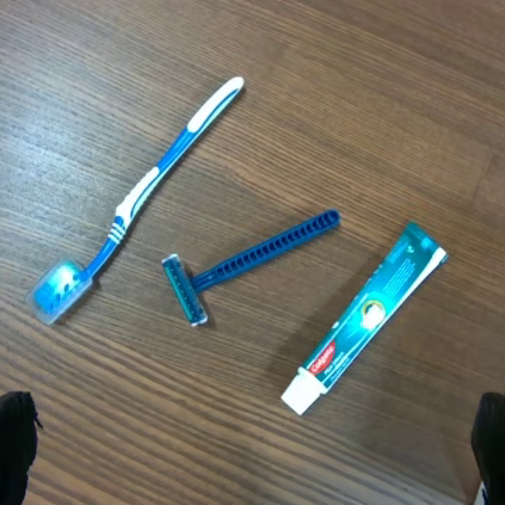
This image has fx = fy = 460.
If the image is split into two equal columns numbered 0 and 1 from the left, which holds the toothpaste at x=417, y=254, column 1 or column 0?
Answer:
Column 1.
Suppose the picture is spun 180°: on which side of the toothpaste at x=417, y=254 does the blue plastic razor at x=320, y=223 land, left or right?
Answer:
Right.
